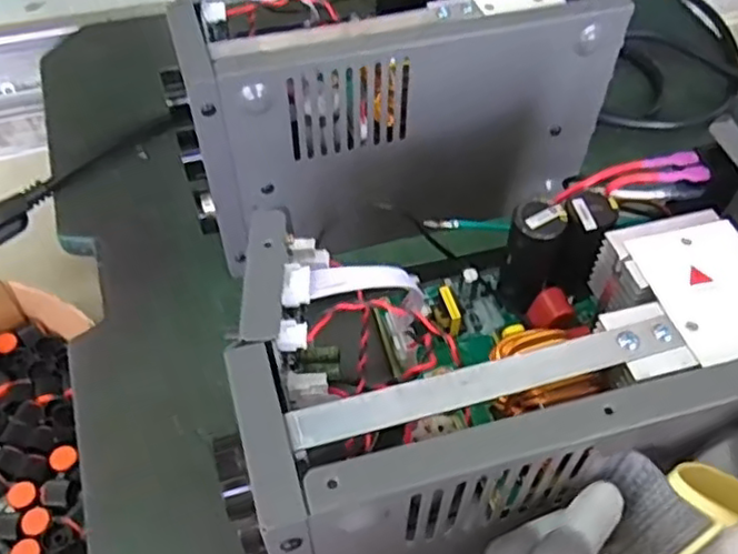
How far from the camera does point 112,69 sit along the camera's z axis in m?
0.582

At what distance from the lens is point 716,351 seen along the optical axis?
0.880 ft

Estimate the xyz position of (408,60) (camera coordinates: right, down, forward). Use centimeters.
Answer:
(2.2, -11.7, 38.7)

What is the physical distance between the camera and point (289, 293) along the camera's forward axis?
28.4 centimetres

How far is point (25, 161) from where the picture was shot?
685 millimetres

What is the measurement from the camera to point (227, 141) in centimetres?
39.1

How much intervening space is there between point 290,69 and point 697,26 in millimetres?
472

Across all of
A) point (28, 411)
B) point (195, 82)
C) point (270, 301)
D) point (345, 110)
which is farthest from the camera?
point (28, 411)

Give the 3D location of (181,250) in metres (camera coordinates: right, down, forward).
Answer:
(-0.125, -0.017, 0.478)

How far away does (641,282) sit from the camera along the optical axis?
293mm

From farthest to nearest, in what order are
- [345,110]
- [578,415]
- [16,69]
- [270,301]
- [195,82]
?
[16,69], [345,110], [195,82], [270,301], [578,415]

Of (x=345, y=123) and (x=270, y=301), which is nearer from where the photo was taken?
(x=270, y=301)

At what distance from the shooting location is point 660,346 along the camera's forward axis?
0.272 metres

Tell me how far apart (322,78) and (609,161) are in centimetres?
28.3

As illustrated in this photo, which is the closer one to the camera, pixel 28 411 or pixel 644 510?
pixel 644 510

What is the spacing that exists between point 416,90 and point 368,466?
242 millimetres

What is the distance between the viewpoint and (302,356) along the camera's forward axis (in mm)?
332

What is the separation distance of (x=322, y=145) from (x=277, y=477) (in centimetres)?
23.4

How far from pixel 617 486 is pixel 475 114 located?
0.814ft

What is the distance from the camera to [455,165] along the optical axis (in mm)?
462

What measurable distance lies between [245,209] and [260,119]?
62 millimetres

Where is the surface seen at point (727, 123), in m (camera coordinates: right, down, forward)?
(0.172, -0.074, 0.339)

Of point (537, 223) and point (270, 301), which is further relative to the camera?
point (537, 223)
